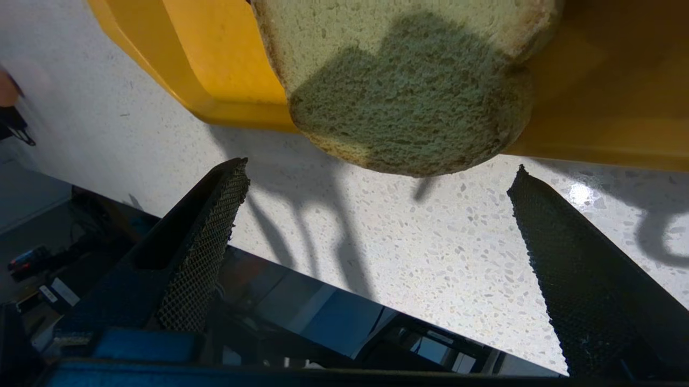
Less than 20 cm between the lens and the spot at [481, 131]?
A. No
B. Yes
B

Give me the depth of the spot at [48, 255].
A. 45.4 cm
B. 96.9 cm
B

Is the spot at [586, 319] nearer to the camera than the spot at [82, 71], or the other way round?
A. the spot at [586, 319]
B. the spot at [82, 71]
A

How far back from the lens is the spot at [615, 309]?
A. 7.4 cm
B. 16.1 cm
A

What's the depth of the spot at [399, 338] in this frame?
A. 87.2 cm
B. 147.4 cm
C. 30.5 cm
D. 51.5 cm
D

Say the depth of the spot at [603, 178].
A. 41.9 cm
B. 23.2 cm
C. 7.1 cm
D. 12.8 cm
D

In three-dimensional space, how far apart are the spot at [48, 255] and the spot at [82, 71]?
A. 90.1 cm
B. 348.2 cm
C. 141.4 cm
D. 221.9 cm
A

